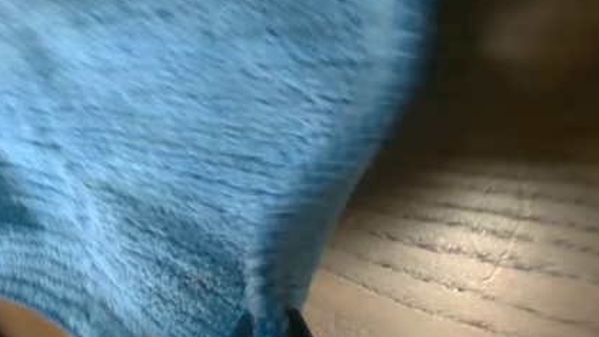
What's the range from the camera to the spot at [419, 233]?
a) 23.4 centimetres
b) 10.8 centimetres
b) 10.8 centimetres
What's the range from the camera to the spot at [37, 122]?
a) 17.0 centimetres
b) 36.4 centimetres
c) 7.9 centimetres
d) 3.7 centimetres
a) 17.0 centimetres
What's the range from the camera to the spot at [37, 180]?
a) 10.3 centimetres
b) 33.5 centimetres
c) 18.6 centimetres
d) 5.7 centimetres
c) 18.6 centimetres
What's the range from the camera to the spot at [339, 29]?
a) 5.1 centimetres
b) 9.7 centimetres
b) 9.7 centimetres
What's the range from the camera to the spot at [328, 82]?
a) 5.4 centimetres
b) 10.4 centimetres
b) 10.4 centimetres
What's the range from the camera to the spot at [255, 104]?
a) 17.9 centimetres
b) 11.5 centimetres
b) 11.5 centimetres
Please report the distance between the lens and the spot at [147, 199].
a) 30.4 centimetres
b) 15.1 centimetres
b) 15.1 centimetres
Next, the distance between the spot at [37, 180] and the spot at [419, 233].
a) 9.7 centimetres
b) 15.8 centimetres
b) 15.8 centimetres
